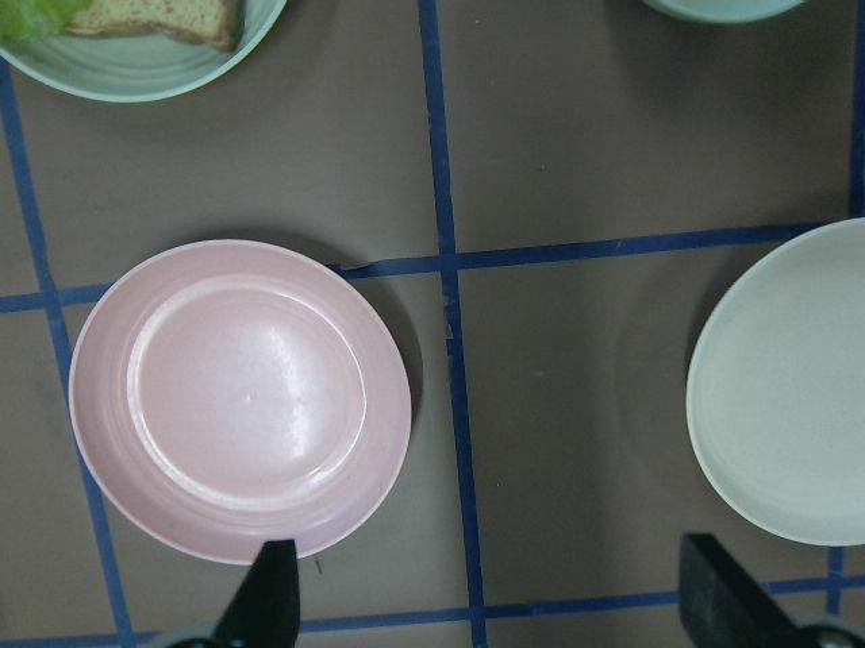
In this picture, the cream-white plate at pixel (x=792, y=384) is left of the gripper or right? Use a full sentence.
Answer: To center on the cream-white plate at pixel (x=792, y=384), the arm must translate right.
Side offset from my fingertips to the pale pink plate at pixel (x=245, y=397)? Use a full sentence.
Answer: The left/right gap between the gripper fingers and the pale pink plate at pixel (x=245, y=397) measures 13 cm to the left.
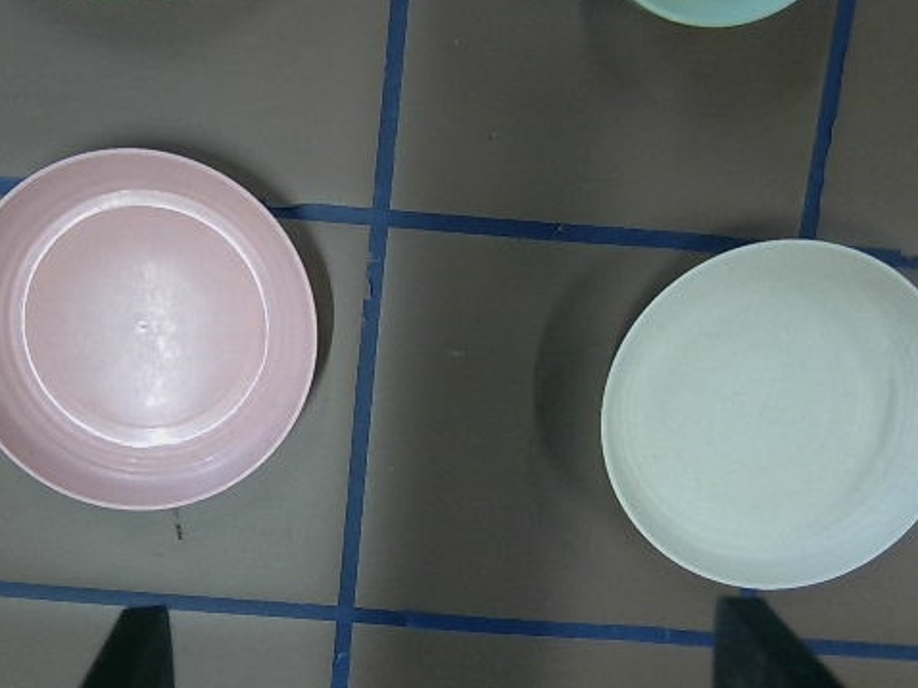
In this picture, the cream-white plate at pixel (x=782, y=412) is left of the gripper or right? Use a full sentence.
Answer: To center on the cream-white plate at pixel (x=782, y=412), the arm must translate right.
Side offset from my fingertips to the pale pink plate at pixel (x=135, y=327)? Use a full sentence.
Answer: The left/right gap between the gripper fingers and the pale pink plate at pixel (x=135, y=327) measures 15 cm to the left.
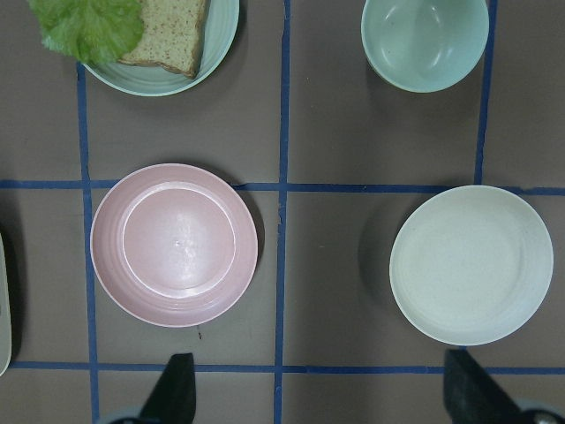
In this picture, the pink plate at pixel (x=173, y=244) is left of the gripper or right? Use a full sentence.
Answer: To center on the pink plate at pixel (x=173, y=244), the arm must translate left.
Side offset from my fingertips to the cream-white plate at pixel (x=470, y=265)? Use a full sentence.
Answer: The left/right gap between the gripper fingers and the cream-white plate at pixel (x=470, y=265) measures 22 cm to the right.
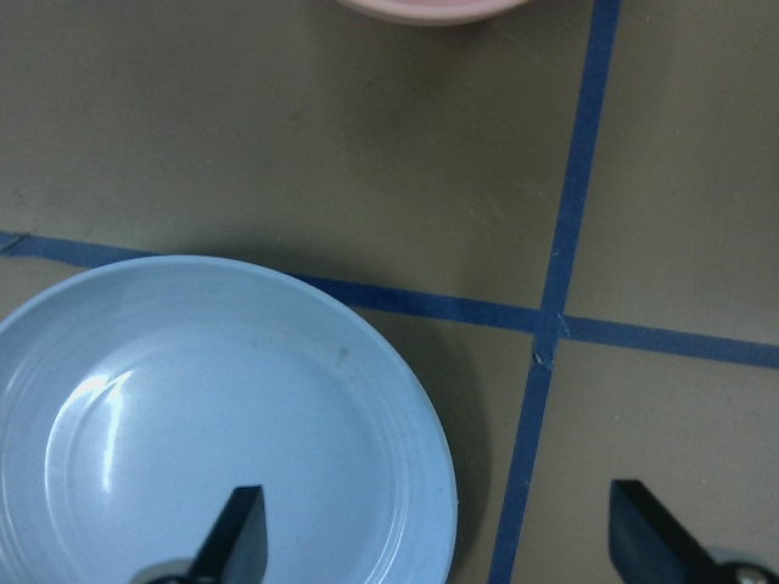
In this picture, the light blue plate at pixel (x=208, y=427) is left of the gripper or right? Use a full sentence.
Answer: To center on the light blue plate at pixel (x=208, y=427), the arm must translate left.
